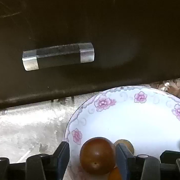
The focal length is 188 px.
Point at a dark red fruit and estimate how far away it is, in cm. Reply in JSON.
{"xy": [97, 155], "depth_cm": 18.4}
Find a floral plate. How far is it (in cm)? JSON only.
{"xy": [144, 119], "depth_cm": 25.7}
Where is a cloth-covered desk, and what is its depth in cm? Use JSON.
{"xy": [10, 129], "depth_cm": 24.9}
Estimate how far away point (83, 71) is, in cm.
26.7
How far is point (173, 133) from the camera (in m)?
0.237
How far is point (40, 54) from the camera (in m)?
0.218
